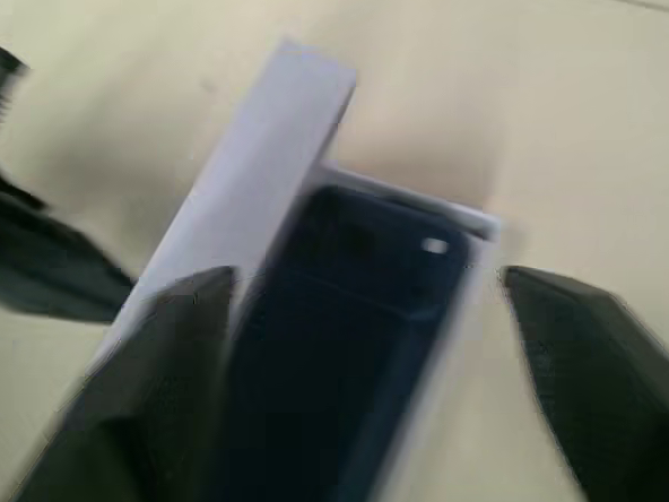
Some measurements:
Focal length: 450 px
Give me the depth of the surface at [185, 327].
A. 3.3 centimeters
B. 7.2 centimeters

B

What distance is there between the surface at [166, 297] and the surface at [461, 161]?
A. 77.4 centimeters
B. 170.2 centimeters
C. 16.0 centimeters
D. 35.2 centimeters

C

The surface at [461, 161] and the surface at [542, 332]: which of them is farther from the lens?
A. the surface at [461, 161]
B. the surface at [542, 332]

A

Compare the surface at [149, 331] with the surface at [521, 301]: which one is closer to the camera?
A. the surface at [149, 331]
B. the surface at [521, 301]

A

